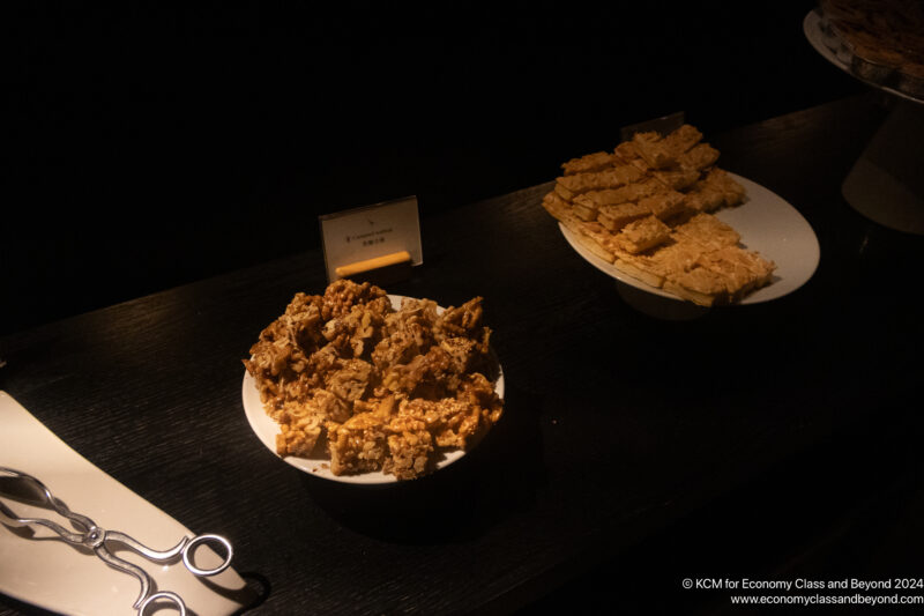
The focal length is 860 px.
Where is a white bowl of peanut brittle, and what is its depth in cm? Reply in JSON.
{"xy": [373, 385], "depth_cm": 70.2}
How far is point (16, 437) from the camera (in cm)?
73.1
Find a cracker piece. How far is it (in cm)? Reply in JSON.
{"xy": [600, 179], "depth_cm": 84.7}
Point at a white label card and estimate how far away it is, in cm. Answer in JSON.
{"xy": [371, 234], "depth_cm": 86.7}
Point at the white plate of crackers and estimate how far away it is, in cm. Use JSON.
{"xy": [680, 222], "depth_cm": 84.9}
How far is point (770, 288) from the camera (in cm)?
75.5
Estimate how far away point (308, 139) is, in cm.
99.0
